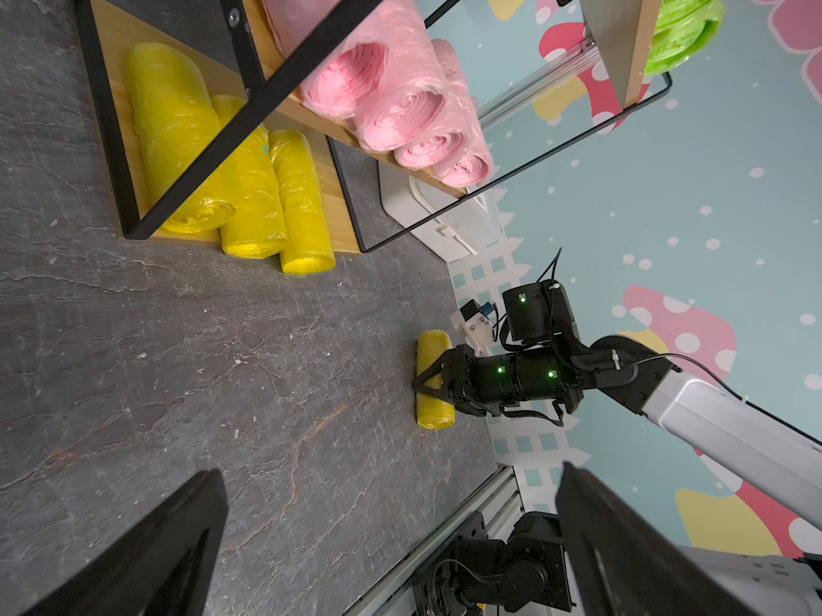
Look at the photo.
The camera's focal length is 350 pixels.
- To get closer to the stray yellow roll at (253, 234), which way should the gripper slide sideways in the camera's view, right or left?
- left
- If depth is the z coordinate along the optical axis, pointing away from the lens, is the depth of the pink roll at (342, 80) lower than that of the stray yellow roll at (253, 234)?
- yes
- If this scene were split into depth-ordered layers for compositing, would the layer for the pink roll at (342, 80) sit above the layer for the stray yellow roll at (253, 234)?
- yes
